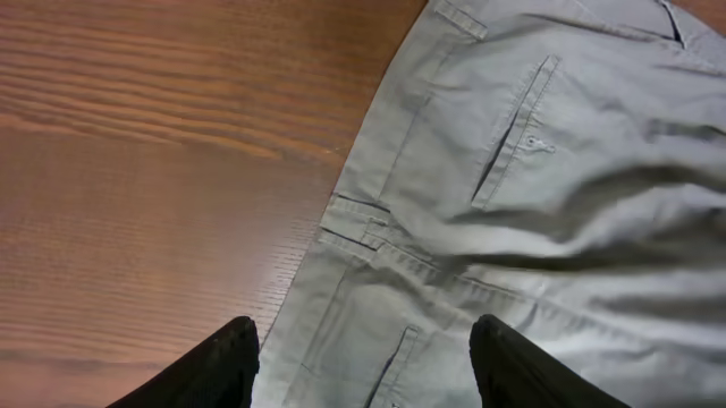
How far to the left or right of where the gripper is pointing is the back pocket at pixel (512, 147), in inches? 4.8 in right
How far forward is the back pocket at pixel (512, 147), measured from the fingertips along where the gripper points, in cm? 22.1 cm
